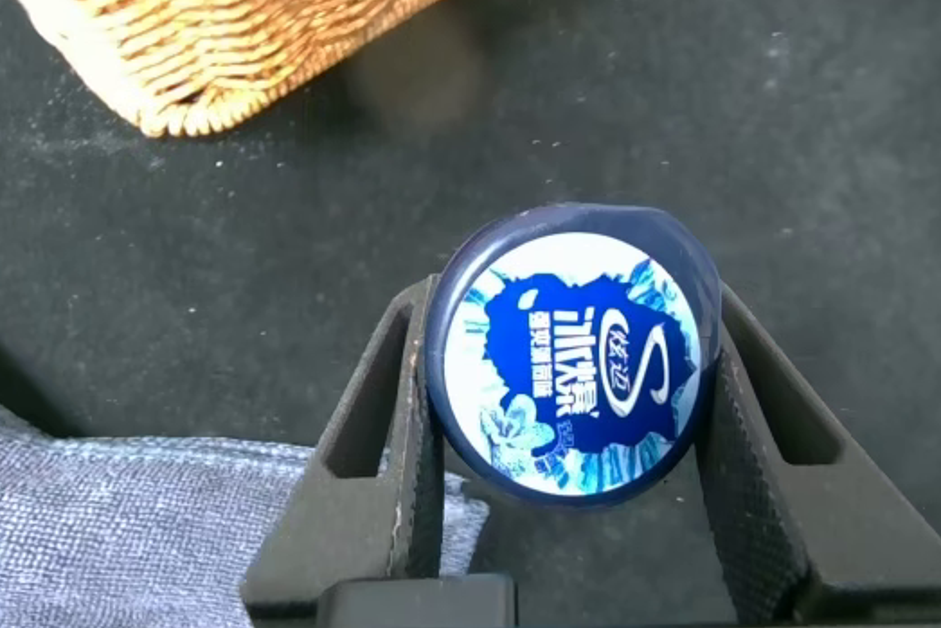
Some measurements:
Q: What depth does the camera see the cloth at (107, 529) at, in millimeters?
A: About 124 millimeters.
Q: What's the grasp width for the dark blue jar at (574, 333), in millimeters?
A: Around 45 millimeters, I'd say.
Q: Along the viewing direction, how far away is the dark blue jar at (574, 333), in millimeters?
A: Close to 88 millimeters.
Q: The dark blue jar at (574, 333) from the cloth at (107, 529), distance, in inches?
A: Just about 4.4 inches.
